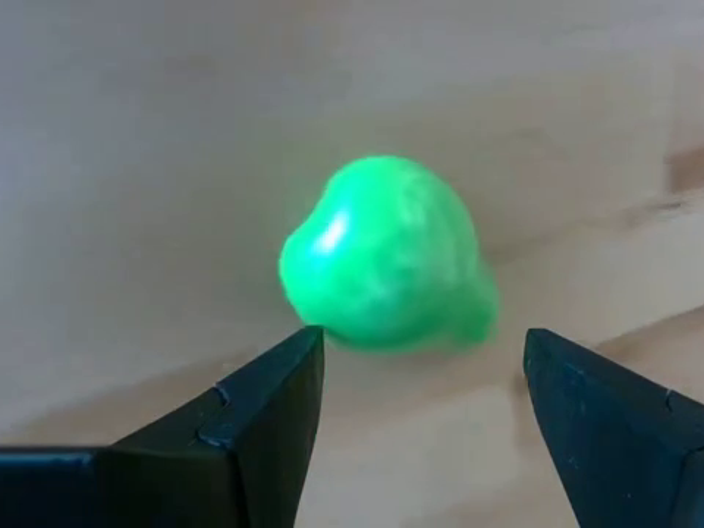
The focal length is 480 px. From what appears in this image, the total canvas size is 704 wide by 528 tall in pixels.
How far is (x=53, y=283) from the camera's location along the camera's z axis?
0.107 m

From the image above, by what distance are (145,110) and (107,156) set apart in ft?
0.041

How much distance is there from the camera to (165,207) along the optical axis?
0.351ft

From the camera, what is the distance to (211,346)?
0.121m

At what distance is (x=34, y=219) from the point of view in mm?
102

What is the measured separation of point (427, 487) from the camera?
156 millimetres

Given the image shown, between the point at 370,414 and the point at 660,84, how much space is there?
0.123 metres

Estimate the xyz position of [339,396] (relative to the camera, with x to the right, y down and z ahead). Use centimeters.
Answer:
(-0.3, 3.8, 13.5)

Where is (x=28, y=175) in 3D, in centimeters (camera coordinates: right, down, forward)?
(-6.5, -1.8, 9.9)

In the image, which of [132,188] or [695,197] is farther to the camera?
[695,197]

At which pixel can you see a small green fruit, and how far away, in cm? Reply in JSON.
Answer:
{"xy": [389, 255], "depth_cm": 10.0}

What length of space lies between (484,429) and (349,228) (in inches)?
3.58

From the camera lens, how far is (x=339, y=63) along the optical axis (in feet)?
0.343

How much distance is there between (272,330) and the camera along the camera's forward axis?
0.404ft

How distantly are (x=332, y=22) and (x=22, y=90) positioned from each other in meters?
0.062

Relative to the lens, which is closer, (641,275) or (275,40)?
(275,40)

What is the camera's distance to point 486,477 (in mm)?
161

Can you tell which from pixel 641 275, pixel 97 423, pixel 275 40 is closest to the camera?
pixel 275 40
